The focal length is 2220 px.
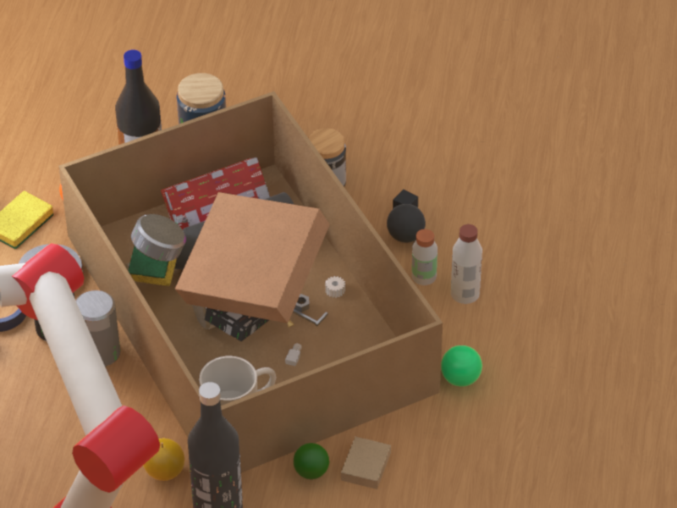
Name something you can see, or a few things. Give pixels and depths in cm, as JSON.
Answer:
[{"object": "sponge", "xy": [23, 218], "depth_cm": 382.9}, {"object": "ball", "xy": [461, 366], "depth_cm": 355.2}]

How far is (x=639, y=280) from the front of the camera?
375.7 centimetres

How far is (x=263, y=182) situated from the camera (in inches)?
151.00

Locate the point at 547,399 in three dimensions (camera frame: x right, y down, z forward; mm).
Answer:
(336, 234, 3581)

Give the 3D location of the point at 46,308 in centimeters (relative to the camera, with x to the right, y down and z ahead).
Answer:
(-43.3, 8.1, 329.8)

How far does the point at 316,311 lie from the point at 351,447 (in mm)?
308

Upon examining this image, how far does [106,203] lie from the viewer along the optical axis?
381.3 centimetres

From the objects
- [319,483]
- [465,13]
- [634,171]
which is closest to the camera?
[319,483]

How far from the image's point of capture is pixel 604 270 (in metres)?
3.774

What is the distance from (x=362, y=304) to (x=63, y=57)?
833 mm

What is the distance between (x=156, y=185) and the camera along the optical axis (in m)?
3.842

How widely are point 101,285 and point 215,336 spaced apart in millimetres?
215

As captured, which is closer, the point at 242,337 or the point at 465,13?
the point at 242,337

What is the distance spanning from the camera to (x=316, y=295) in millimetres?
3734

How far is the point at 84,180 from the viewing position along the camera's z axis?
12.308ft

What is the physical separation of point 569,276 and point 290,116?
546mm

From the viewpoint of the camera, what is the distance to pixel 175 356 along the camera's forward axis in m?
3.422
